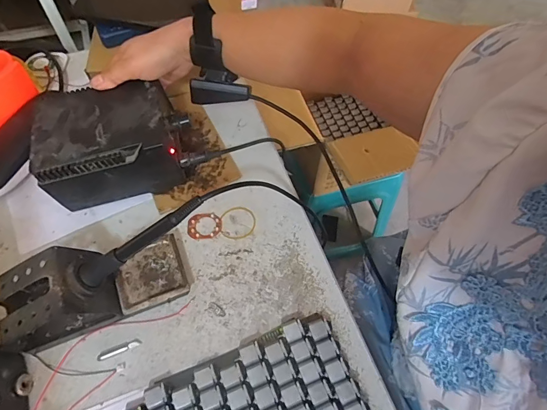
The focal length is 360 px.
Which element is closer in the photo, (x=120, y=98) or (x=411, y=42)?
(x=411, y=42)

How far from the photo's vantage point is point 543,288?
199mm

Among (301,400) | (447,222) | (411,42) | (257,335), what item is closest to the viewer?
(447,222)

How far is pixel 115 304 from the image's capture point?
360mm

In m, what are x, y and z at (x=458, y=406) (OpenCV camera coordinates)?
(0.129, 0.141, 0.254)

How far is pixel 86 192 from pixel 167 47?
180 millimetres

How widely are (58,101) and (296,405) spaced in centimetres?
40.4

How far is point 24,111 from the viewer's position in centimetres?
45.1

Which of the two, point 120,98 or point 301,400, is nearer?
point 301,400

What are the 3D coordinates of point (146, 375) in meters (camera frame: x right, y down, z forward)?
(-0.123, 0.166, 0.353)

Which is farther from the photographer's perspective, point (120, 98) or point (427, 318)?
point (120, 98)

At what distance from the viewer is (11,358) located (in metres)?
0.331

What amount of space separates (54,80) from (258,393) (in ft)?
1.648

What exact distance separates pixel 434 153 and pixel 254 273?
0.230m

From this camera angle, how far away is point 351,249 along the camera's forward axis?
1121 millimetres

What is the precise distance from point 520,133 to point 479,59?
0.076 m

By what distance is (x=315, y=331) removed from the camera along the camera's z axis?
0.358 m

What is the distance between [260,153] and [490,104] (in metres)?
0.312

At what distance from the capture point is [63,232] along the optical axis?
1.383 ft

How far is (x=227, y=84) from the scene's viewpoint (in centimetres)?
41.9

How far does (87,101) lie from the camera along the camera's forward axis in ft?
1.319

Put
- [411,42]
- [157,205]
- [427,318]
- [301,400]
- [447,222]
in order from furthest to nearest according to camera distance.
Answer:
[157,205]
[301,400]
[411,42]
[427,318]
[447,222]

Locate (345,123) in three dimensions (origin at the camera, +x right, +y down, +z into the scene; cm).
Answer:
(11.0, -12.5, 55.5)
